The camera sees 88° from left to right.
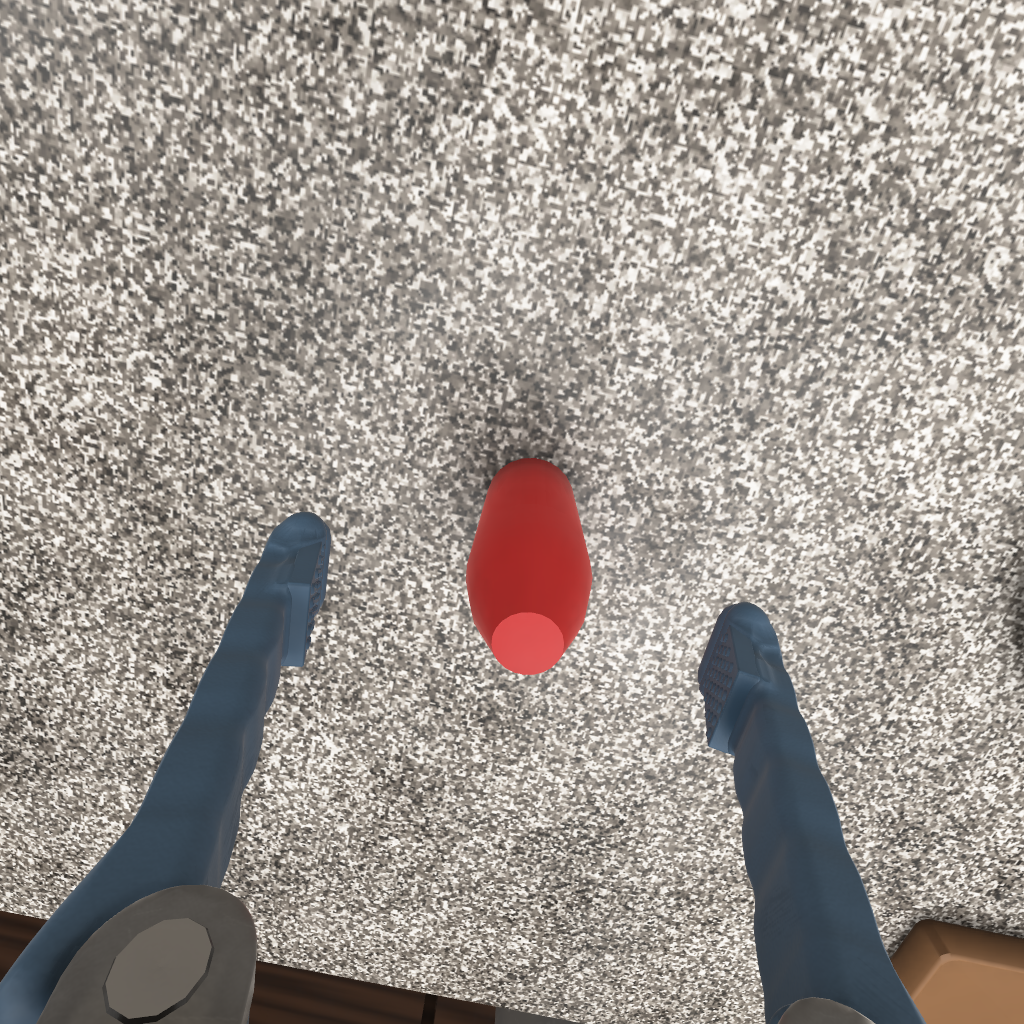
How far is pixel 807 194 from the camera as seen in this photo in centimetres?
22.0

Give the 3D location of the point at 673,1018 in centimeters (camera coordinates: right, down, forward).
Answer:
(12.2, 38.1, 39.7)

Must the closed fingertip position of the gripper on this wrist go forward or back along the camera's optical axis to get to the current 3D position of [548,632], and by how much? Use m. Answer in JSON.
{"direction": "back", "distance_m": 0.031}

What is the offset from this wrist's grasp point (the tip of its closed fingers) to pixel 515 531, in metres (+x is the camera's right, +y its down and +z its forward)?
(-0.002, -0.023, -0.004)

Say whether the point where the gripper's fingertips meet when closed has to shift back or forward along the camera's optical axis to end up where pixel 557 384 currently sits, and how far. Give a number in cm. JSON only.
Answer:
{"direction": "forward", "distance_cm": 7.4}

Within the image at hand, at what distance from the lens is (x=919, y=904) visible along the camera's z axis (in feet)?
1.146

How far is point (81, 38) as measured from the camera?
21.2 centimetres

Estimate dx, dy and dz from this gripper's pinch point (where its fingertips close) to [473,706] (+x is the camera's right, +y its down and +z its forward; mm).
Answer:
(-26, 86, 136)

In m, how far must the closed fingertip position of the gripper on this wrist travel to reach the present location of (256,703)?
0.092

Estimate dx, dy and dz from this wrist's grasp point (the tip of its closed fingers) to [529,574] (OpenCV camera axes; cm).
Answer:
(0.2, -1.1, -2.2)

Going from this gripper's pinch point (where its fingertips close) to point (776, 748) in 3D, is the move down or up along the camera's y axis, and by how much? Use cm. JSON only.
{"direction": "down", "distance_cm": 2.2}

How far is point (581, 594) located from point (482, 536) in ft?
0.135

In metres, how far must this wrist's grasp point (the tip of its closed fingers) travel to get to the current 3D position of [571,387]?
0.118

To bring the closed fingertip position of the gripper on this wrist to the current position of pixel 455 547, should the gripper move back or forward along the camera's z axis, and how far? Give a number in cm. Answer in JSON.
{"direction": "forward", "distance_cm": 10.4}

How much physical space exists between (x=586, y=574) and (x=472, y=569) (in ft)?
0.122

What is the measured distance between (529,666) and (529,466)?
117 mm

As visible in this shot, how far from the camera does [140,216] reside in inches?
9.13

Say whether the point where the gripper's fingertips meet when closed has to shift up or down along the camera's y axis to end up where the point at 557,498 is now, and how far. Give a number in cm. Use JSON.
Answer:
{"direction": "up", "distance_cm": 3.4}

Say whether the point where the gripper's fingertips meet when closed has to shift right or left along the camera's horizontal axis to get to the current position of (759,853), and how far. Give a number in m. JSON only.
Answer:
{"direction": "right", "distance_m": 0.045}

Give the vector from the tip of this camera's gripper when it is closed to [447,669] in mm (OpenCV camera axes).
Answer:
(-40, 62, 129)
